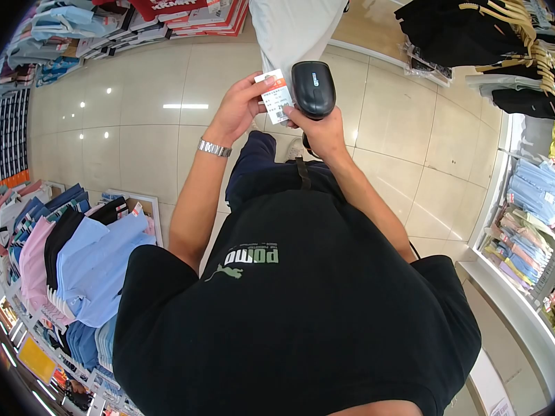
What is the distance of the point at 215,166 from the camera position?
1.167ft

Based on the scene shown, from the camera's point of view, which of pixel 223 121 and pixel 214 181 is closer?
pixel 223 121

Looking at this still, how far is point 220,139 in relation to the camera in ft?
1.088

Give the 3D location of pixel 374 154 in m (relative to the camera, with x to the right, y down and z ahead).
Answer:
(0.622, -0.350, 1.244)

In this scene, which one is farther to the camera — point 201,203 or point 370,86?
point 370,86

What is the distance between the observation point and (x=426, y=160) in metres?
1.226

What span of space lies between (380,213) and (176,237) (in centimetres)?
37.6

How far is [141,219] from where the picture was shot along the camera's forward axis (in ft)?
3.518

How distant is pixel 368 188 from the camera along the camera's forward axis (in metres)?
0.348

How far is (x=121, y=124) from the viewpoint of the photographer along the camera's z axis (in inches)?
46.05

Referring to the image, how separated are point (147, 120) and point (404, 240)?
156.3 cm

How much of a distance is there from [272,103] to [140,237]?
1194mm

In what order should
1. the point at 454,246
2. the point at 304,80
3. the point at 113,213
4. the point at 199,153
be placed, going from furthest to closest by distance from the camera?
the point at 454,246
the point at 113,213
the point at 199,153
the point at 304,80

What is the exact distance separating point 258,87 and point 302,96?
0.236ft

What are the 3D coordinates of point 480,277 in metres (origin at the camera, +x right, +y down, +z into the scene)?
(1.776, 0.626, 1.146)

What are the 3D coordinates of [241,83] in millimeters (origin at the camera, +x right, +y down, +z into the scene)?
(-64, -211, 313)

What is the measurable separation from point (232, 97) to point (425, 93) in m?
1.445

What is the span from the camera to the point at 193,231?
1.186 feet

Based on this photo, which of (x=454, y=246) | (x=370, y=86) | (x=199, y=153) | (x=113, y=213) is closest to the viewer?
(x=199, y=153)

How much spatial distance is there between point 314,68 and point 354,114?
104.5cm

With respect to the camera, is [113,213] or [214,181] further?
[113,213]

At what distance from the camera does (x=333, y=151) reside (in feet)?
1.055

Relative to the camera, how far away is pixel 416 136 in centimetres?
117.1
